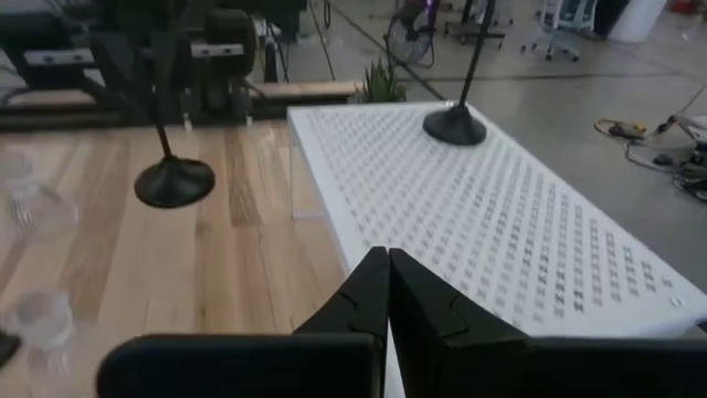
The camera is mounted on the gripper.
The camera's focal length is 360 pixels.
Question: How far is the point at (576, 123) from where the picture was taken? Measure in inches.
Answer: Roughly 112.4in from the viewpoint.

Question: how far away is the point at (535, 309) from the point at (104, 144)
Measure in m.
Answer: Somewhere around 0.645m.

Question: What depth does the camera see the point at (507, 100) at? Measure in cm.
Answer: The camera is 309.6cm from the point at (507, 100).

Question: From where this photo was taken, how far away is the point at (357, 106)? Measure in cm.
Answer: 41.4cm.

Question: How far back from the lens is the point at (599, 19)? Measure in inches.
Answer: Maybe 179.0in.

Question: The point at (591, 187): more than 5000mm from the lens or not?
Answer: no

